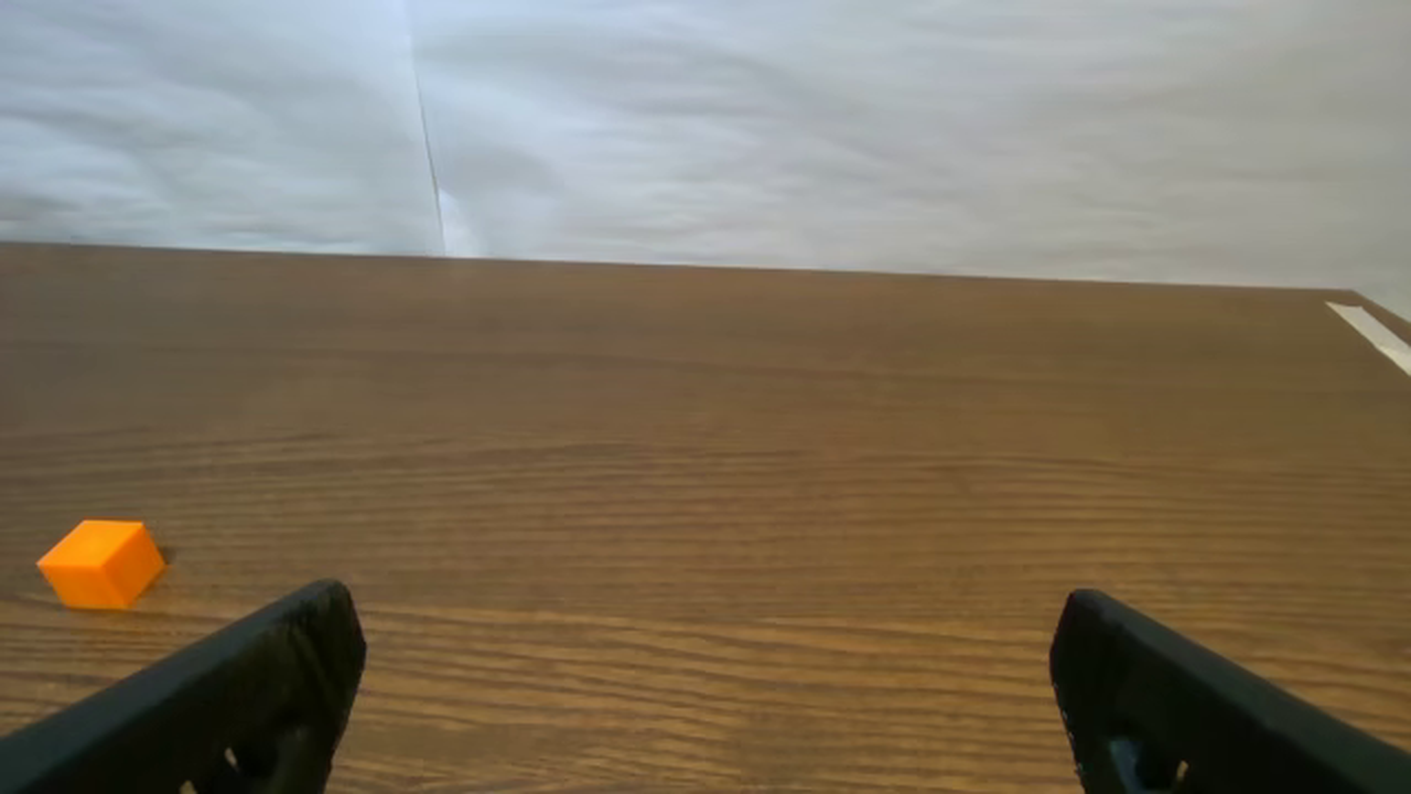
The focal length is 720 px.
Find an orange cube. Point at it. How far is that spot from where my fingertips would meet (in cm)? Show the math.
Where the fingertips would meet: pixel (704, 626), depth ~ 9.9 cm
Orange cube: pixel (100, 565), depth ~ 29.4 cm
Ahead = object depth - fingertip depth = 29.4 - 9.9 = 19.5 cm
Right of the fingertips ~ -24.7 cm
Down from the fingertips ~ 3.6 cm
Total distance = sqrt(ahead**2 + right**2 + down**2) = sqrt(19.5**2 + (-24.7)**2 + 3.6**2) = 31.7 cm
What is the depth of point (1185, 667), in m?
0.075
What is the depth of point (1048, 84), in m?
0.551
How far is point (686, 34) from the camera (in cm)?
53.5
